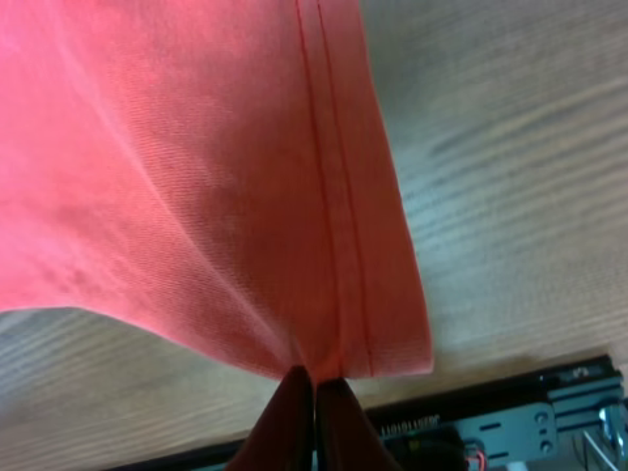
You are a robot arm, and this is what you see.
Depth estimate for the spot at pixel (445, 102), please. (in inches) Around 8.3 in.
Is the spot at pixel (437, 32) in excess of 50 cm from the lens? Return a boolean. False
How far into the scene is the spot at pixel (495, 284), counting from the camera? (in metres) Around 0.271 m.
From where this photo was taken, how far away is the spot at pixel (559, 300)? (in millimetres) Around 278 mm.
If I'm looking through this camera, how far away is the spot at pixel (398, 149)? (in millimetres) Around 223 mm.
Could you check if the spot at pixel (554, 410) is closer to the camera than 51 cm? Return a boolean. True
